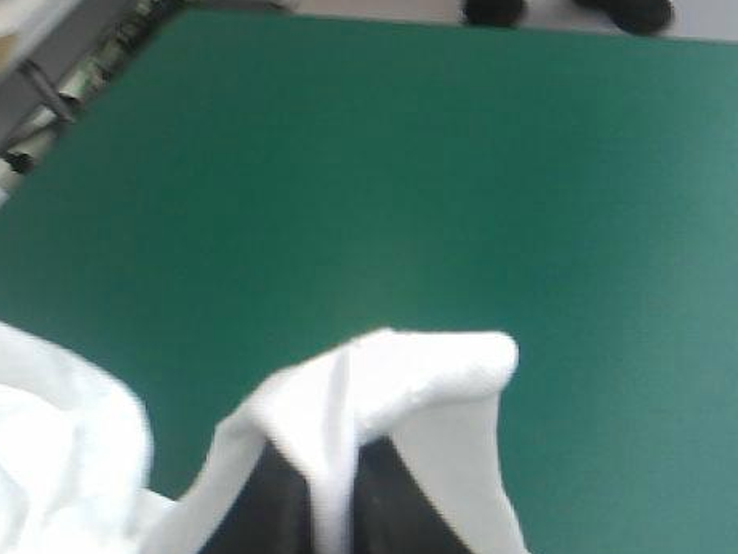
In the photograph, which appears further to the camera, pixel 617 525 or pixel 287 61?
pixel 287 61

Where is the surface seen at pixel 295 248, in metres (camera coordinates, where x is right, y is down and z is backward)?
(-0.067, -0.025, -0.714)

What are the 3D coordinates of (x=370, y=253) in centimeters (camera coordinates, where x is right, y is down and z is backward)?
(0.1, -2.0, -68.6)

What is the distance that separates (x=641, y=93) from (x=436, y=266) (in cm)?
24.2

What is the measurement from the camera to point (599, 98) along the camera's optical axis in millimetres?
725

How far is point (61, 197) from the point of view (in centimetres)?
85.3

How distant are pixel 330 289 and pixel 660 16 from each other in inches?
59.45

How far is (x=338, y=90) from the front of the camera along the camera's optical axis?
0.83 metres

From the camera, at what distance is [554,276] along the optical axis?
2.045 feet

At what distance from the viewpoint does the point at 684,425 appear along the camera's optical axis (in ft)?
1.73

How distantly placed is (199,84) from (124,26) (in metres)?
1.73

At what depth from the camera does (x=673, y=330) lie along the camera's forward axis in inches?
22.47

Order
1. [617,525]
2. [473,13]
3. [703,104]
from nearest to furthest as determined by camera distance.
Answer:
[617,525]
[703,104]
[473,13]

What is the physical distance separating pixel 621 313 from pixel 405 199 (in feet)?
0.71

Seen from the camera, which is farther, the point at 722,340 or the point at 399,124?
the point at 399,124

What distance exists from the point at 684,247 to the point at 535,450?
19.6 centimetres

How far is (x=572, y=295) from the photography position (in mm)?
608

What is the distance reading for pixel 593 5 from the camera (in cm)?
203.2

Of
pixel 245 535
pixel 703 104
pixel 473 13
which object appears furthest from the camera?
pixel 473 13

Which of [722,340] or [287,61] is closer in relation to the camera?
[722,340]

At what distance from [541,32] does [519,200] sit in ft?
0.72

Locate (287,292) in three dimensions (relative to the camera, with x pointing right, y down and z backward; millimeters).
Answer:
(-71, 13, -685)

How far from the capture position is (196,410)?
63.4cm
